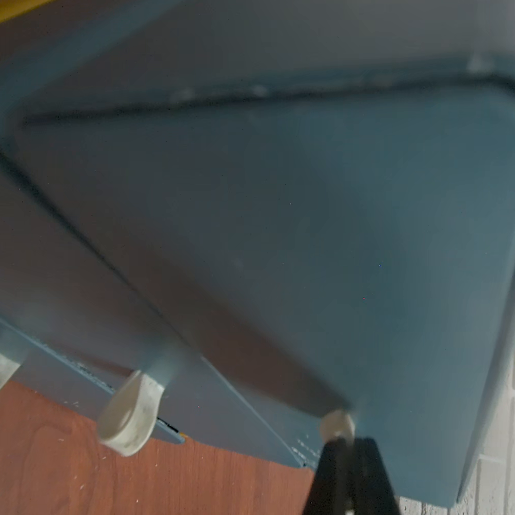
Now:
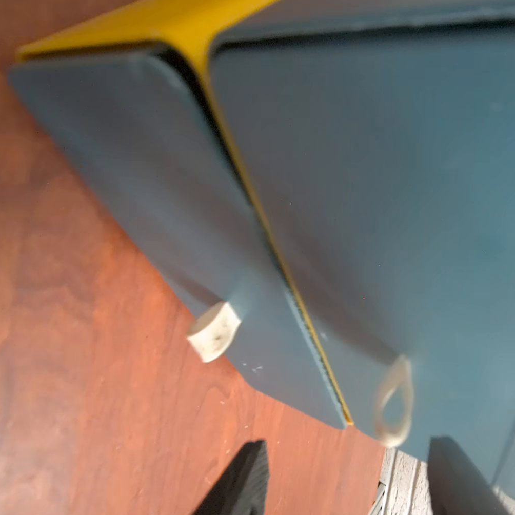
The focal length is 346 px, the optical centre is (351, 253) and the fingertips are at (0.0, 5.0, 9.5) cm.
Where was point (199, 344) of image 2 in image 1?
out of view
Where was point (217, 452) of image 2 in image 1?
[65, 490]
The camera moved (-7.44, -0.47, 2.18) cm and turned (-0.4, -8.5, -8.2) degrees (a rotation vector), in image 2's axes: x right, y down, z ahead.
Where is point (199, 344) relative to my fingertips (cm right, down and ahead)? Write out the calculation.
Match in image 1: out of view, so can't triangulate
Depth ≈ 12.3 cm
Right of the camera ≈ -5.4 cm
Down from the camera ≈ 3.0 cm
Offset = (right, down, depth) − fingertips = (-5.4, 3.0, 12.3) − (0.0, 5.0, 9.5) = (-5.4, -2.0, 2.8) cm
Between the fingers? no
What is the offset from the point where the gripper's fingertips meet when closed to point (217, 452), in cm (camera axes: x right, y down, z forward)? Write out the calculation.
Match in image 1: (65, 490)
Lens distortion: small
With the camera's turn undone = (65, 490) rotated by (0.4, 8.5, 8.2) degrees = (117, 427)
Parallax in x = 117 − 217 = -100 px
Pixels from centre = 117 − 351 = -234 px
Depth = (focal length × move right − pixels from centre × move ahead) ÷ parallax = (346 × (-7.44) − (-234) × 2.18) ÷ (-100) = (-2574.24 − (-510.12)) ÷ (-100) = -2064.12 ÷ (-100) = 20.6 cm
Right of the camera ≈ -8.0 cm
Down from the camera ≈ 11.1 cm
Offset = (right, down, depth) − fingertips = (-8.0, 11.1, 20.6) − (0.0, 5.0, 9.5) = (-8.0, 6.1, 11.1) cm
Between the fingers? no
